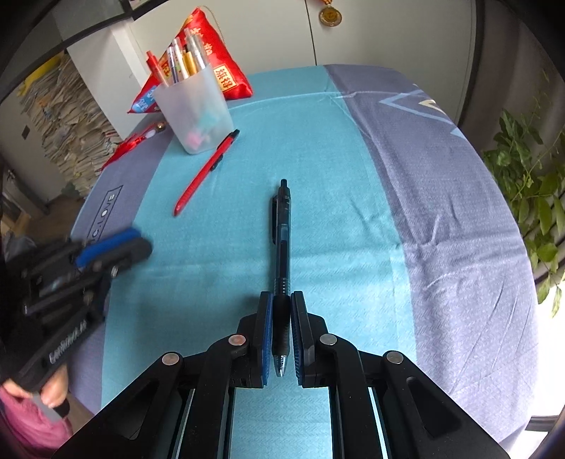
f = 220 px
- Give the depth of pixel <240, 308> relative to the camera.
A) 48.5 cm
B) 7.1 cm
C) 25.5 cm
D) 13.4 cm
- D) 13.4 cm
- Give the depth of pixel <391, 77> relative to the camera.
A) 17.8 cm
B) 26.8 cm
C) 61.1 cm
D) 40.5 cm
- B) 26.8 cm
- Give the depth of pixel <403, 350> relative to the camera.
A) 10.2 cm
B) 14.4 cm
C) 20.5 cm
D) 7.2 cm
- A) 10.2 cm
